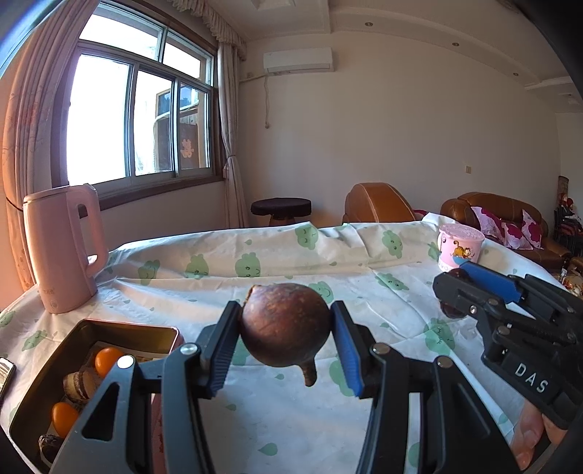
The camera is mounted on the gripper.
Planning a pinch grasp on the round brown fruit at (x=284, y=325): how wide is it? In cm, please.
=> 4.3 centimetres
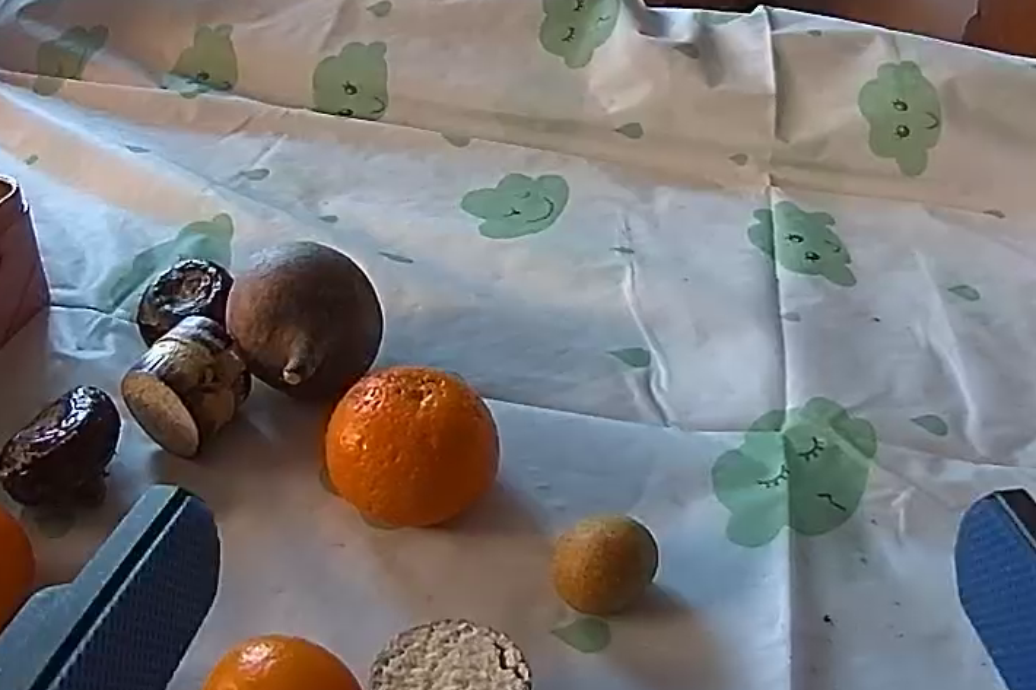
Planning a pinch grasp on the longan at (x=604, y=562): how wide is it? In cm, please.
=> 2.6 centimetres
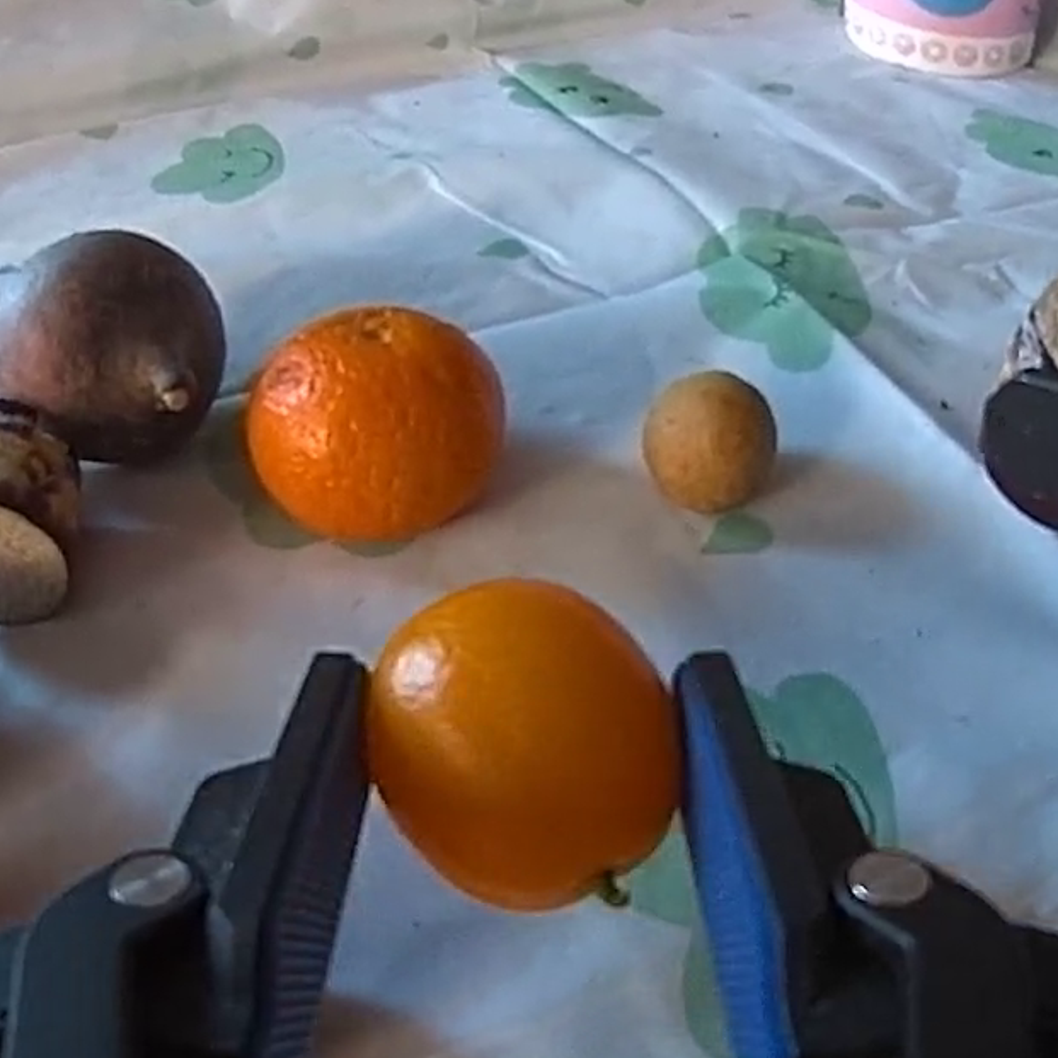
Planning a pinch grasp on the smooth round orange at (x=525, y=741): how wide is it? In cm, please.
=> 3.3 centimetres
